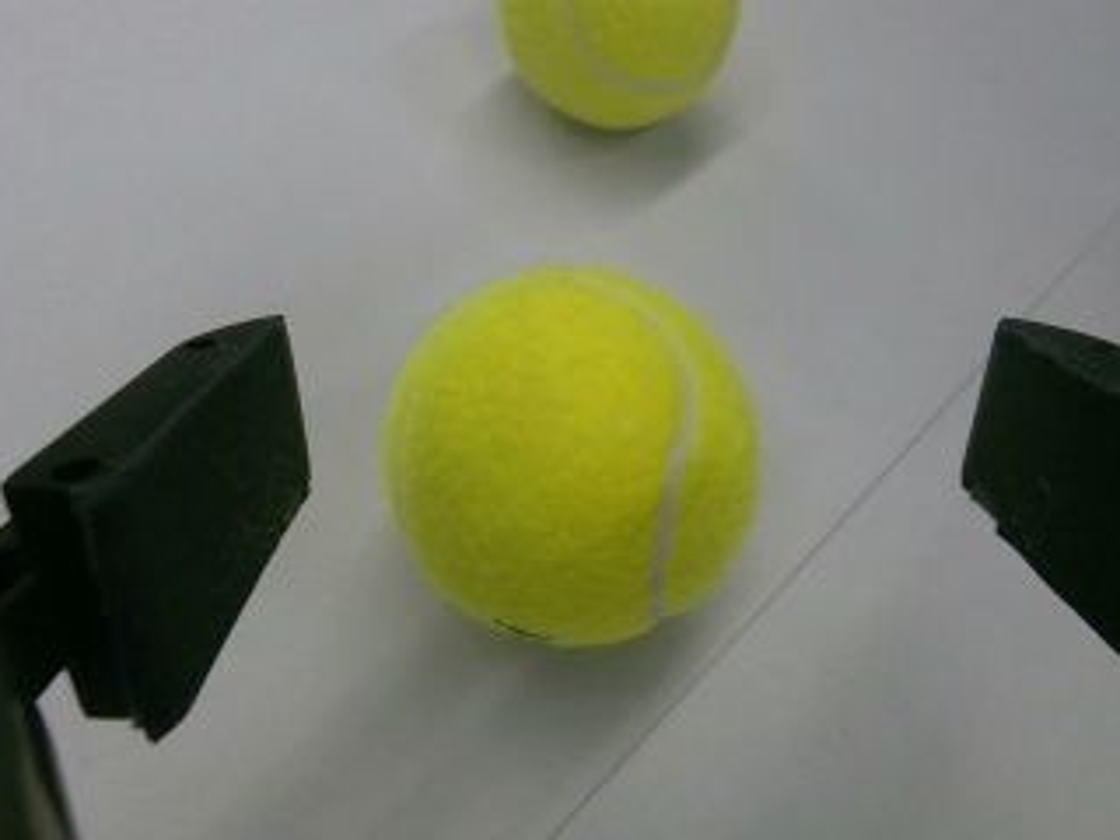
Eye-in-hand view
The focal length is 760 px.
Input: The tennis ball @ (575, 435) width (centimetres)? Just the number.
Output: 5.8
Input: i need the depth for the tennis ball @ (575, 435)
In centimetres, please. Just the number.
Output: 10.7
